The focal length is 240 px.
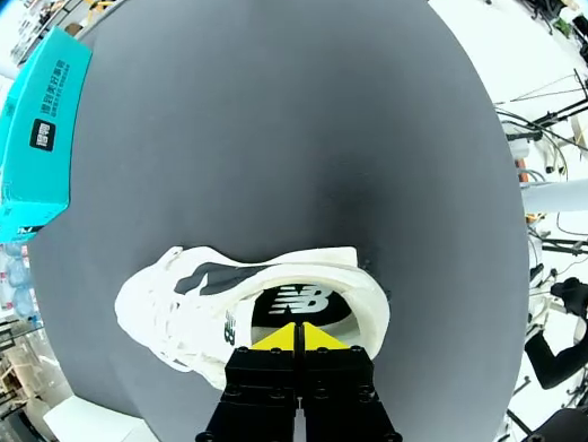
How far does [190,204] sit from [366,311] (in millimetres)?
216

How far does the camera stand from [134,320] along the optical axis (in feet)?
0.633

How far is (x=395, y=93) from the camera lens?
0.240 meters

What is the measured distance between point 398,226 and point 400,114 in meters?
0.131

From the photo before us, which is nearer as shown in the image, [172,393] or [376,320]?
[376,320]

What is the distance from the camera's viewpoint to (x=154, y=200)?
0.854 feet

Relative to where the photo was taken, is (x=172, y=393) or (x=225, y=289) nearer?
(x=225, y=289)

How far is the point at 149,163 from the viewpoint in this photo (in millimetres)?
263

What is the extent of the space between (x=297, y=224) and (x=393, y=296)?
131 mm

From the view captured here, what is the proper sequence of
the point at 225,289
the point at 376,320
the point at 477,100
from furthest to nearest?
the point at 477,100 → the point at 225,289 → the point at 376,320

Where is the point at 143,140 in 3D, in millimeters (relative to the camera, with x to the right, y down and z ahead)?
(-204, -111, 265)

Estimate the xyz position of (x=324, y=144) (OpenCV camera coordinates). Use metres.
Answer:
(0.032, -0.082, 0.245)

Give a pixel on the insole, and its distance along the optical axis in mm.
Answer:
(299, 300), 202 mm

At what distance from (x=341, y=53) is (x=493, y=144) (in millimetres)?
236

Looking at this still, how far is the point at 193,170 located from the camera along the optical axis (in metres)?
0.257

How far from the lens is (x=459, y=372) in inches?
8.69

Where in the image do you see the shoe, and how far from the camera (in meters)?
(194, 300), 0.168 meters

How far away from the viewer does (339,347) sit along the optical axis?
0.281 feet

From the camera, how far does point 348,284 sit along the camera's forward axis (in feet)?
0.484
